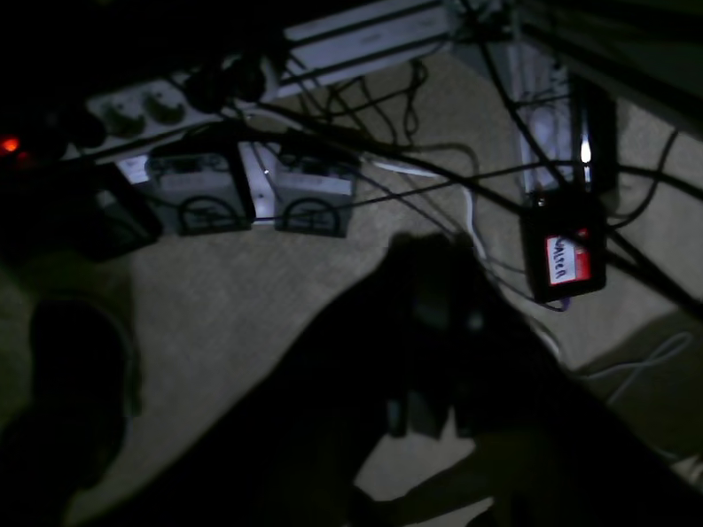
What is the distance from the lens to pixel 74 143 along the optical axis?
0.500 metres

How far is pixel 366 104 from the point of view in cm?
58.2

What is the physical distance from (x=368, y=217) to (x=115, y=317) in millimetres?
412

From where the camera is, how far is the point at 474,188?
62.5cm

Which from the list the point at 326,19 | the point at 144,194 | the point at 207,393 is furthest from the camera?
the point at 207,393

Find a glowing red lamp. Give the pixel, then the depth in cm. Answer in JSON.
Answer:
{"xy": [7, 146], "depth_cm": 49.8}

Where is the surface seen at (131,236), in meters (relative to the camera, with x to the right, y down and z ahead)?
(-0.272, -0.032, 0.657)

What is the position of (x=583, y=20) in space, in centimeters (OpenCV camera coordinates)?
(14.2, -14.9, 28.3)

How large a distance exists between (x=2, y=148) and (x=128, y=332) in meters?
0.364

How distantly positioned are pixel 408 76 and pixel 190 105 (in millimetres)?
240

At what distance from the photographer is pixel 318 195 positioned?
0.599m

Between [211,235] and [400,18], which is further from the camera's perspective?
[211,235]

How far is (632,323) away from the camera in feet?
2.510

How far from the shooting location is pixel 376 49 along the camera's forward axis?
48.0 centimetres

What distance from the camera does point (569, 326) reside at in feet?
2.534

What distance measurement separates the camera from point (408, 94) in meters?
0.575

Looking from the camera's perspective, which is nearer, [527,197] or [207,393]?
[527,197]

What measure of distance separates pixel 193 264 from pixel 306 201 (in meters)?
0.216

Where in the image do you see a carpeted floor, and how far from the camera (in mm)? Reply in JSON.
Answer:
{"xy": [222, 309], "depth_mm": 759}
